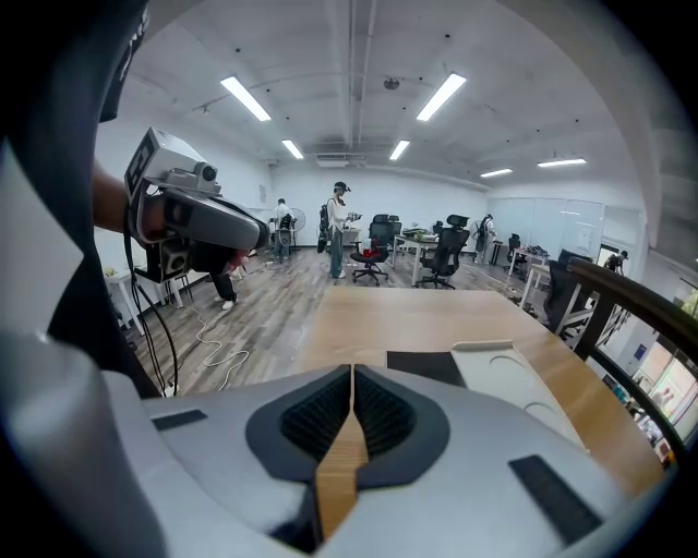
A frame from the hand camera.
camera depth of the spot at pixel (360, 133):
3.33 m.
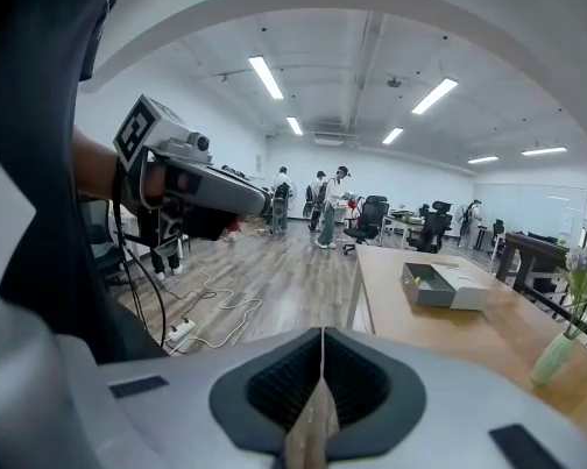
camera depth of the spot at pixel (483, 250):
3.67 m.
